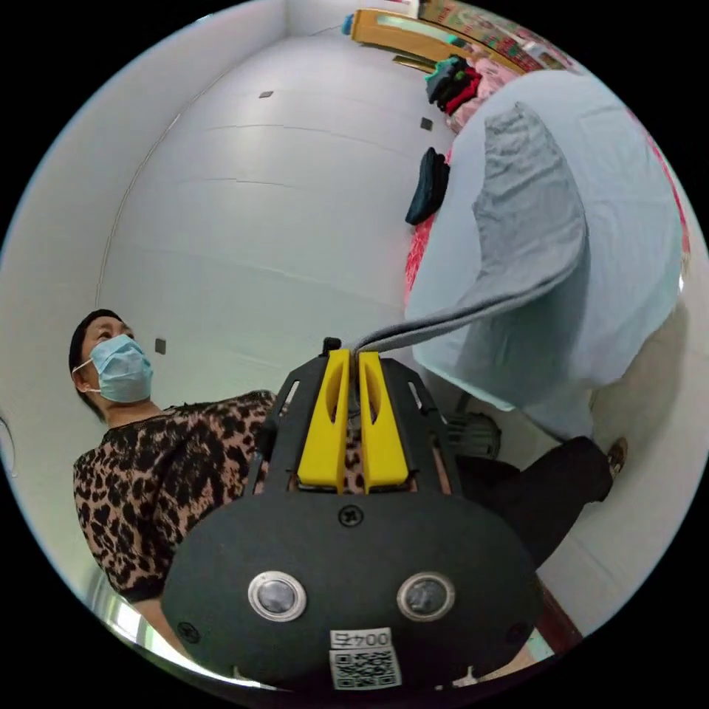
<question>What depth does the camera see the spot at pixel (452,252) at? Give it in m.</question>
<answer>0.632 m</answer>
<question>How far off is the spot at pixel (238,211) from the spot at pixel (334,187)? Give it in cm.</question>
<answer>63.5 cm</answer>
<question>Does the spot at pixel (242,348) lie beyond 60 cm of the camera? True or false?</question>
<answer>true</answer>
